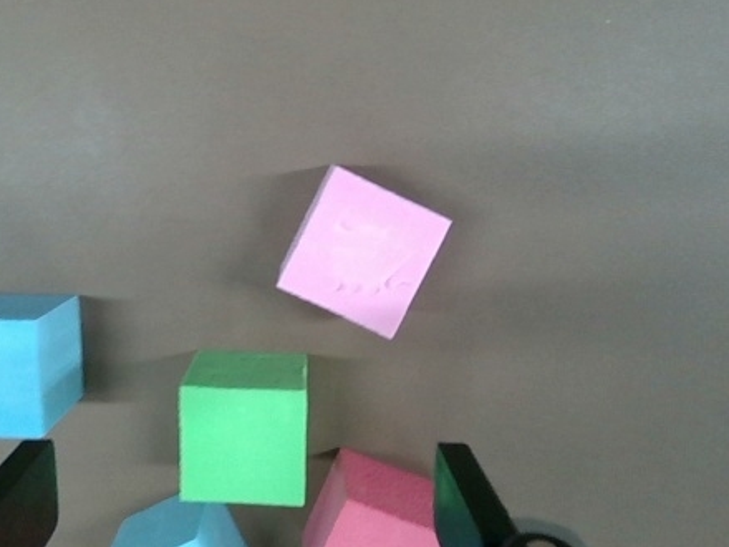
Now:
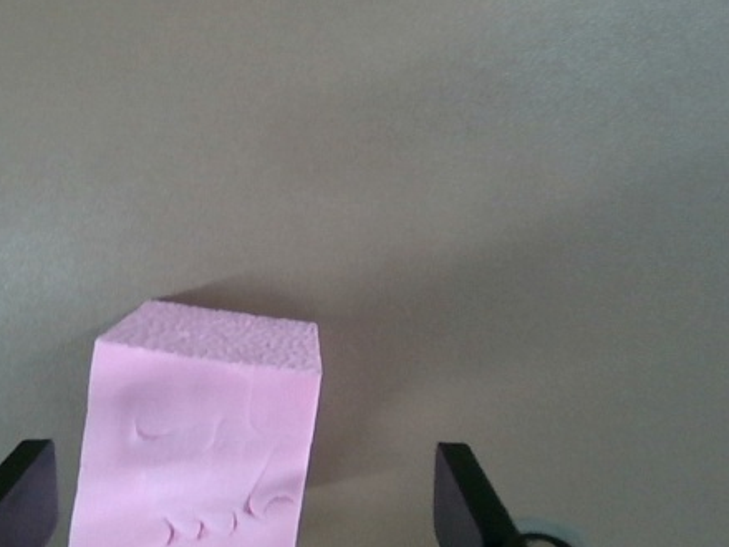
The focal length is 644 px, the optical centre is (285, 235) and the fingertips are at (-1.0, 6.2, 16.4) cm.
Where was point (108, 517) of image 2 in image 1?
[311, 265]
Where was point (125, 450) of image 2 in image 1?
[331, 232]
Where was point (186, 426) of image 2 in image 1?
[369, 228]
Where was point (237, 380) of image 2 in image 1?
[406, 212]
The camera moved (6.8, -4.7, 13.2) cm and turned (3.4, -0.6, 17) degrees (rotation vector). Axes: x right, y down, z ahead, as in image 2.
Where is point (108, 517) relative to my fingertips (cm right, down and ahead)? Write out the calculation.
Match in image 1: (311, 265)
Lens distortion: small
Corrected for the turn = (311, 265) rotated by (-3.4, 0.6, -17) degrees = (331, 293)
Shift in y = 293 - 517 = -224 px
Pixels from centre = 293 - 235 = 58 px
Depth = (focal length × move down - pixels from centre × move ahead) / shift = (644 × (-4.7) - 58 × 13.2) / (-224) = (-3026.8 - 765.6) / (-224) = -3792.4 / (-224) = 16.9 cm
Right of the camera = (x - centre x) × depth / focal length = (108 - 285) × 16.9 / 644 = -4.6 cm
Down from the camera = (y - centre y) × depth / focal length = (517 - 235) × 16.9 / 644 = 7.4 cm
Offset = (right, down, depth) - fingertips = (-4.6, 7.4, 16.9) - (-1.0, 6.2, 16.4) = (-3.6, 1.2, 0.5) cm
Between the fingers? maybe
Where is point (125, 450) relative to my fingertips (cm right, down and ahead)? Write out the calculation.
Match in image 1: (331, 232)
Lens distortion: small
Corrected for the turn = (331, 232) rotated by (-3.4, 0.6, -17) degrees = (340, 255)
Shift in x = 340 - 125 = 215 px
Pixels from centre = 340 - 285 = 55 px
Depth = (focal length × move right - pixels from centre × move ahead) / shift = (644 × 6.8 - 55 × 13.2) / 215 = (4379.2 - 726) / 215 = 3653.2 / 215 = 17.0 cm
Right of the camera = (x - centre x) × depth / focal length = (125 - 285) × 17.0 / 644 = -4.2 cm
Down from the camera = (y - centre y) × depth / focal length = (450 - 235) × 17.0 / 644 = 5.7 cm
Offset = (right, down, depth) - fingertips = (-4.2, 5.7, 17.0) - (-1.0, 6.2, 16.4) = (-3.2, -0.5, 0.6) cm
Between the fingers? maybe
